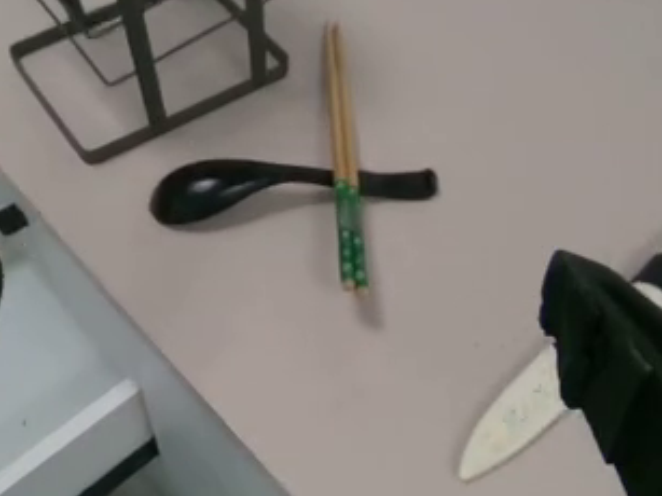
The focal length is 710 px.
Query: I'm wondering how far the white knife at <525, 410> is from the black spoon at <214, 186>. I need it in cm. Use a full sentence.
Result: The black spoon at <214, 186> and the white knife at <525, 410> are 18.6 centimetres apart.
Query: What's the range from the camera to the black spoon at <214, 186>, in cm? Use a full sentence.
Result: From the viewpoint of this photo, the black spoon at <214, 186> is 36.8 centimetres away.
Query: Is pixel <520, 242> more distant from the camera than 16 centimetres? (yes/no)
Result: Yes.
Query: Estimate the camera's range to pixel <557, 16>. I need it in cm. Use a full sentence.
Result: The depth of pixel <557, 16> is 47.8 centimetres.
Query: Of the two, pixel <50, 80> and pixel <201, 369>, which one is farther back? Use a full sentence.
Result: Ranking pixel <50, 80> and pixel <201, 369> by depth, the farther comes out as pixel <50, 80>.
